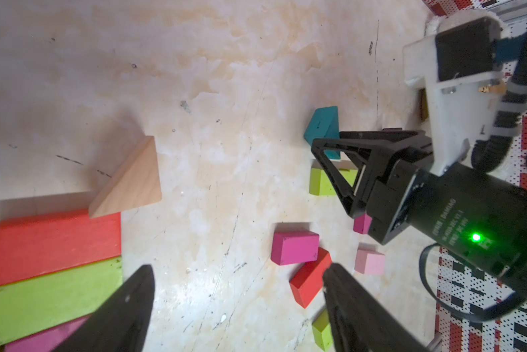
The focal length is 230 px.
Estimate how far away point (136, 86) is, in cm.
16.5
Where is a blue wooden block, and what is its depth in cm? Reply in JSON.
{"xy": [323, 124], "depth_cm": 25.2}
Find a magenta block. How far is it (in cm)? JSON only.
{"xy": [294, 247], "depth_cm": 24.2}
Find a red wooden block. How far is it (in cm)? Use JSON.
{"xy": [43, 244], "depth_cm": 12.6}
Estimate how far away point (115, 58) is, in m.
0.16
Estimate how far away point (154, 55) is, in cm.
17.1
